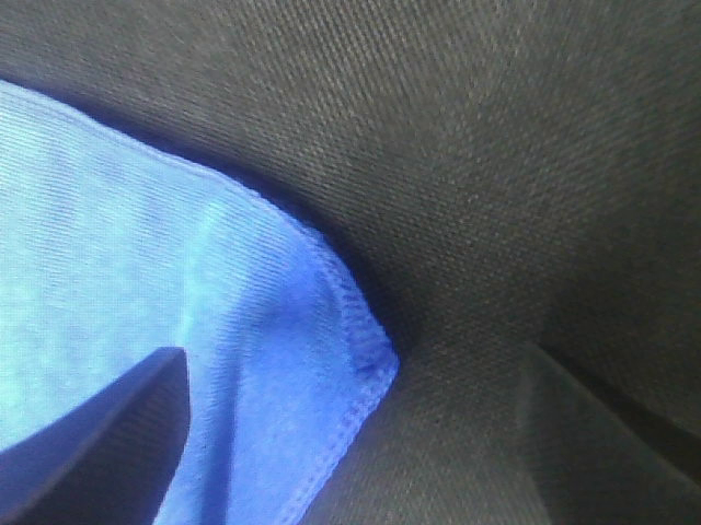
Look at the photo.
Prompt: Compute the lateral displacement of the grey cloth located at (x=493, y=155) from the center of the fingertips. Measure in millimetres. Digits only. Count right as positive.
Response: +29

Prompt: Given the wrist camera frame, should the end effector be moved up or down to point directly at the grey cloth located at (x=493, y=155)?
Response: up

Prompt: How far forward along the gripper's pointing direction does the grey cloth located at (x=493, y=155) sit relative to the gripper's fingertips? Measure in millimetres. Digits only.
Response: 8

